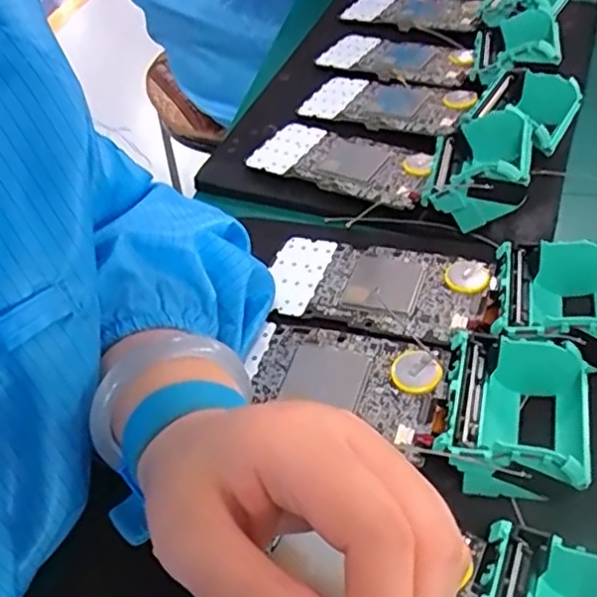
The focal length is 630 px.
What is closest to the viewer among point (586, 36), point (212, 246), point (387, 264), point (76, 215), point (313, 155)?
point (76, 215)

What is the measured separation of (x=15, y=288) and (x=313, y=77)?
0.38 m

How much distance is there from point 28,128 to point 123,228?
0.07 meters

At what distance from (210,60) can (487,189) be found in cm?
58.5

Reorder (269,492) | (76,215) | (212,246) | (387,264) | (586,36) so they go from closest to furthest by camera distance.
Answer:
(269,492) → (76,215) → (212,246) → (387,264) → (586,36)

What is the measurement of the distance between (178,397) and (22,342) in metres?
0.06

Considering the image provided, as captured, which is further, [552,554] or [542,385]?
[542,385]

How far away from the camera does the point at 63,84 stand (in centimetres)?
23.2

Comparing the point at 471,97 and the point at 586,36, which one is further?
the point at 586,36

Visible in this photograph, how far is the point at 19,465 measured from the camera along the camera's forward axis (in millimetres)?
241

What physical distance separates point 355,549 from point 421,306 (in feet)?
0.71

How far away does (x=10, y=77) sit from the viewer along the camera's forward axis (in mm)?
226

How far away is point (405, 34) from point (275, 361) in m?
0.38

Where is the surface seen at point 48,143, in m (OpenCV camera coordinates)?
(-0.092, -0.057, 0.232)

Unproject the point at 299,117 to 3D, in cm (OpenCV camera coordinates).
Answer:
(0.1, -14.3, 49.9)

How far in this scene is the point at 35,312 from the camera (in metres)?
0.23

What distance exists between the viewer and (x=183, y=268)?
0.973ft

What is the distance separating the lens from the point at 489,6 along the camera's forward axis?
54.1 cm

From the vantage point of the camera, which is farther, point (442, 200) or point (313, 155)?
point (313, 155)

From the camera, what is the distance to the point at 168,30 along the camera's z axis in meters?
0.84

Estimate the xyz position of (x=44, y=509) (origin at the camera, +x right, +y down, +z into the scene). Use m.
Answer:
(-0.098, 0.082, 0.245)

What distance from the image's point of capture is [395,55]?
0.55 meters

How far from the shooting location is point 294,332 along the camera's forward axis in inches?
13.57
